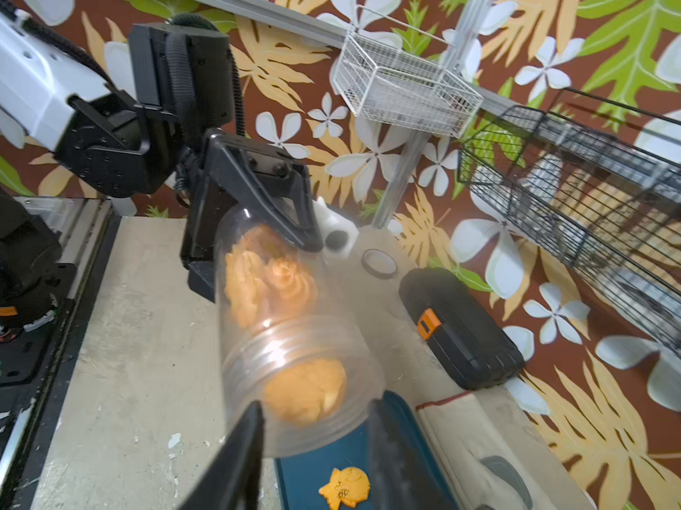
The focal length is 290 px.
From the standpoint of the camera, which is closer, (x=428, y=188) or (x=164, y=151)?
(x=164, y=151)

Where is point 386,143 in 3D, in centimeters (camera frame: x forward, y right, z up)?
(78.6, 12.1, 28.1)

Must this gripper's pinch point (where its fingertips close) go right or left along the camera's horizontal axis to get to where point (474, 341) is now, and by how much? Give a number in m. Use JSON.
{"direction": "right", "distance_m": 0.249}

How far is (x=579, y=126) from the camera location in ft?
1.55

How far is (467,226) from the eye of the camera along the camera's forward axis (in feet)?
2.24

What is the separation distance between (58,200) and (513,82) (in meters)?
0.94

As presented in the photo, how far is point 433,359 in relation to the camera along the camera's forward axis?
1.878 feet

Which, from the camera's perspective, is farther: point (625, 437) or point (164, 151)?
point (625, 437)

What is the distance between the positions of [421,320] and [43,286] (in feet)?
2.04

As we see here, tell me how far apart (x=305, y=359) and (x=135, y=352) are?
16.19 inches

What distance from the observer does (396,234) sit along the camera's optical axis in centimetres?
90.5

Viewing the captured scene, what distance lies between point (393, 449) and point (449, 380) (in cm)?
53.8

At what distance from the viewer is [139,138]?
0.737 ft

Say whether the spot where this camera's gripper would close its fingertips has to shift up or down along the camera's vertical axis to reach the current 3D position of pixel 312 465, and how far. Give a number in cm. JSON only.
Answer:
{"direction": "down", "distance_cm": 20.2}

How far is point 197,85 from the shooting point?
0.20 m

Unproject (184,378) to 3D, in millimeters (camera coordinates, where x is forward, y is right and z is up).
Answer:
(391, -224, -164)

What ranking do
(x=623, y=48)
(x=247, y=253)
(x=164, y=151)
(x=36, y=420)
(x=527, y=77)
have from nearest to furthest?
(x=247, y=253), (x=164, y=151), (x=36, y=420), (x=623, y=48), (x=527, y=77)

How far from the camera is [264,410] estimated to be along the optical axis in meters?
0.11

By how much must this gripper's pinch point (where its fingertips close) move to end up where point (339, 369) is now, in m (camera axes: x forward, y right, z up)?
(0.024, 0.007, 0.006)

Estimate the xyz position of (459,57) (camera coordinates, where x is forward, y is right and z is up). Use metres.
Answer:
(0.678, 0.266, 0.421)

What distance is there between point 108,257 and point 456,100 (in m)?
0.76

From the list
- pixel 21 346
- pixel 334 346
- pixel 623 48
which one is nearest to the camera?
pixel 334 346

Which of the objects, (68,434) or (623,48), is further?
(623,48)

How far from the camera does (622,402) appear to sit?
0.46 meters

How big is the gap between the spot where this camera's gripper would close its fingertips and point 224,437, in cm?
2.9

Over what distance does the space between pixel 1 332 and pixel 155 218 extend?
32.2 cm

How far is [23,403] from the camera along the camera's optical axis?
0.31 metres
